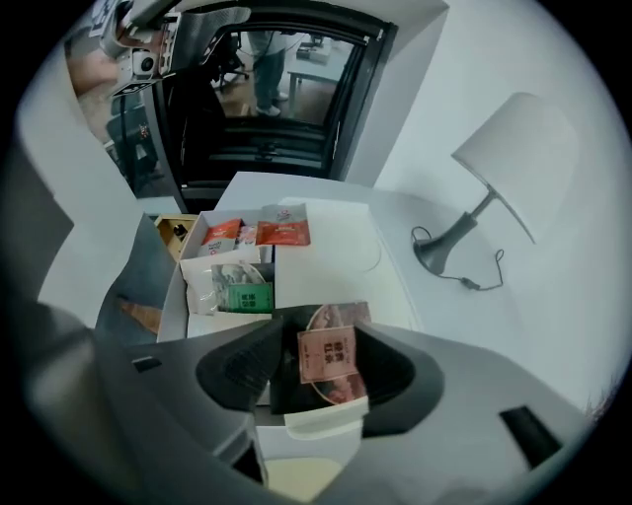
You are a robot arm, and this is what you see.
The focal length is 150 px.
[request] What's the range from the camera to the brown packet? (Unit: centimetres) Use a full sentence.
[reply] The estimated depth of the brown packet from the camera is 10.0 centimeters.
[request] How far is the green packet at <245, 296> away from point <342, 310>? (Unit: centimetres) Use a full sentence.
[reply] Going straight from the green packet at <245, 296> to point <342, 310> covers 10.2 centimeters.
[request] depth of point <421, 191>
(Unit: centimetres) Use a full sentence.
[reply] From where the picture was taken, point <421, 191> is about 48.0 centimeters away.
